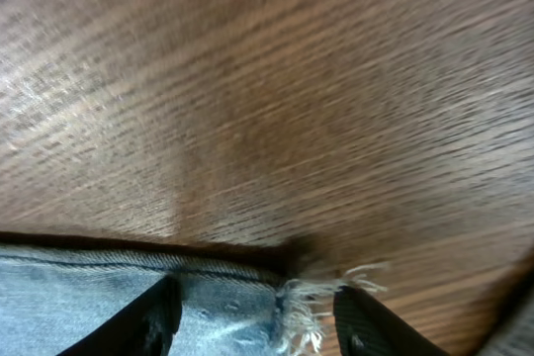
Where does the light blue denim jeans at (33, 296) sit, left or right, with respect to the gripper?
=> left
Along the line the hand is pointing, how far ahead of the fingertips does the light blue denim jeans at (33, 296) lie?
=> 0.7 cm
